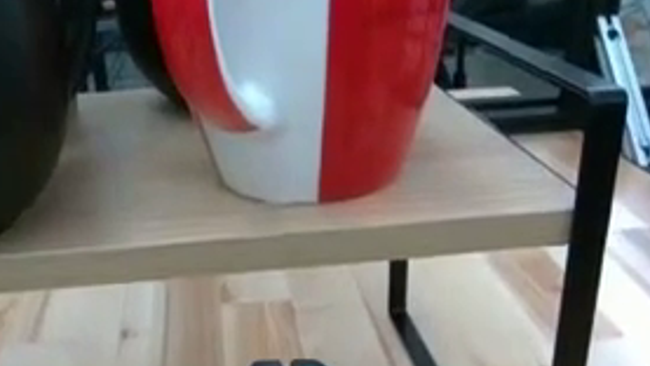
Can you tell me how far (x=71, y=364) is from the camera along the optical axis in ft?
1.46

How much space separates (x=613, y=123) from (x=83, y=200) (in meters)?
0.16

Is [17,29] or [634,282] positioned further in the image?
[634,282]

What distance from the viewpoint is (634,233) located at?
22.92 inches

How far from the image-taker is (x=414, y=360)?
44.2cm

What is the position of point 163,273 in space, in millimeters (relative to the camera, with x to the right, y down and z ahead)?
(-46, 26, 211)

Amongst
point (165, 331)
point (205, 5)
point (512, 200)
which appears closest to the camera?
point (205, 5)

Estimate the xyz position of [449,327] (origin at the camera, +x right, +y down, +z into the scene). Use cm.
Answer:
(7.5, 9.0, 47.6)

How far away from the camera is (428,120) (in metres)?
0.32

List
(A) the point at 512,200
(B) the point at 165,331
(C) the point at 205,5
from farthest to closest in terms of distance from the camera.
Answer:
(B) the point at 165,331
(A) the point at 512,200
(C) the point at 205,5

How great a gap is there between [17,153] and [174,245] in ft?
0.16

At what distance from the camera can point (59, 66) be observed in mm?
215

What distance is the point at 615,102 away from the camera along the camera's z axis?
217mm

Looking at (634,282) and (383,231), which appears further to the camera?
(634,282)

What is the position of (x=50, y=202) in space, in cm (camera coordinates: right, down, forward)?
(-9.1, 0.6, 24.2)

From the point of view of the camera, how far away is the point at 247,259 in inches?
8.49

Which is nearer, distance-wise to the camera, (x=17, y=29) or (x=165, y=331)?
(x=17, y=29)

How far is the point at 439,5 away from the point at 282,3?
48mm

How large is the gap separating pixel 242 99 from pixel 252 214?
0.148 feet

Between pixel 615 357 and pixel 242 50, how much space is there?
0.31 meters

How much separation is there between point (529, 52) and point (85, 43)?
0.16 m

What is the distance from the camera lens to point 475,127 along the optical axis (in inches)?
12.23

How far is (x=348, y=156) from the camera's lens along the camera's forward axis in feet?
0.75
